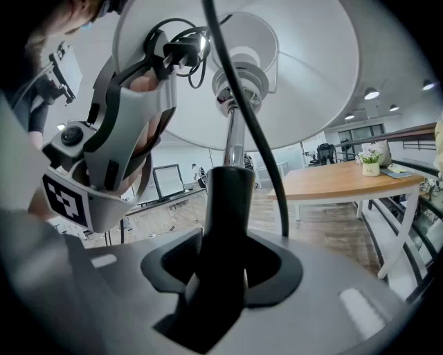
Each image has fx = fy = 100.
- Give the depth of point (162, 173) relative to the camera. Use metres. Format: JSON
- {"value_m": 1.31}
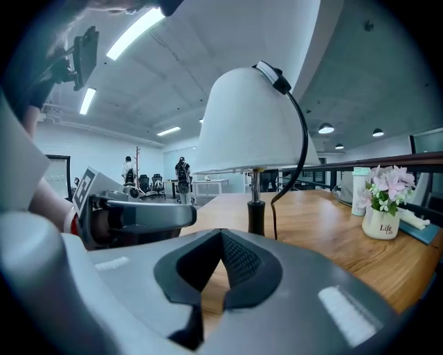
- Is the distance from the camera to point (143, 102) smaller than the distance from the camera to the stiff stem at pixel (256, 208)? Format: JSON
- {"value": false}
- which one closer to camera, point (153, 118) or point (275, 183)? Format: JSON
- {"value": "point (275, 183)"}
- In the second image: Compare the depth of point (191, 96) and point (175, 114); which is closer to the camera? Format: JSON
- {"value": "point (191, 96)"}
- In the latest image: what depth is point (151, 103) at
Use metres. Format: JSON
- {"value_m": 2.84}
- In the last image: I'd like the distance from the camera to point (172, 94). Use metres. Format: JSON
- {"value_m": 2.68}
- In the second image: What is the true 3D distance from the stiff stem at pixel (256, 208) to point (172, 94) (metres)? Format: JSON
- {"value_m": 4.05}
